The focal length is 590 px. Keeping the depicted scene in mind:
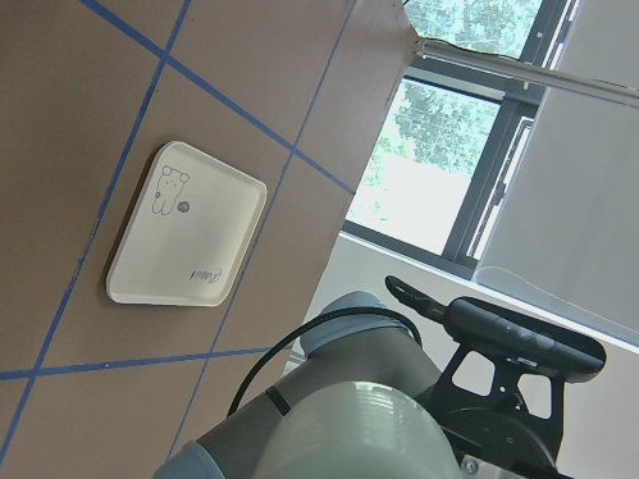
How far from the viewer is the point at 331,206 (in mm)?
1314

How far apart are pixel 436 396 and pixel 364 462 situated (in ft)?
0.85

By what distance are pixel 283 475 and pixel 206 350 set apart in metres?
0.94

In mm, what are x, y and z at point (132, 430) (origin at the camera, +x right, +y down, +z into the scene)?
(-291, 298, 925)

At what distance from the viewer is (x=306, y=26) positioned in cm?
94.3

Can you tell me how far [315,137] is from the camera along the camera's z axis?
1120 mm

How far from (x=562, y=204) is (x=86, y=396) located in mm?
1993

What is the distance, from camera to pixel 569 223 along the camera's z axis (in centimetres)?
229.0

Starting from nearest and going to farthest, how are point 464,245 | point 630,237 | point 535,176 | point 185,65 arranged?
point 185,65, point 630,237, point 535,176, point 464,245

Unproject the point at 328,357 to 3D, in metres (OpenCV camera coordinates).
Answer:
(0.007, 0.097, 0.485)

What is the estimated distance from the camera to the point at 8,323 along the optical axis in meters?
0.62

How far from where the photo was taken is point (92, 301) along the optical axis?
0.73 meters

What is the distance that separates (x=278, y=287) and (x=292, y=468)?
3.566ft

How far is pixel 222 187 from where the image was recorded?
2.923 feet

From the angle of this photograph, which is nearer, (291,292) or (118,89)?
(118,89)

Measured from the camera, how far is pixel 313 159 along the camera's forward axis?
114.2cm

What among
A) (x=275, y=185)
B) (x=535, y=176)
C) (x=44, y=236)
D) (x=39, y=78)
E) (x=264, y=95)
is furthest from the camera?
(x=535, y=176)

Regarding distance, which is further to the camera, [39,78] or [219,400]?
[219,400]

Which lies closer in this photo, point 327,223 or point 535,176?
point 327,223

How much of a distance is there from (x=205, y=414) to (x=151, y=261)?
448mm

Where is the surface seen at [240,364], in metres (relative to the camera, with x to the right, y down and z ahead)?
(-0.159, 0.249, 1.187)

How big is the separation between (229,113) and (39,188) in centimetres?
31.8

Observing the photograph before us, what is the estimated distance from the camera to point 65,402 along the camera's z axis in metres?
0.75
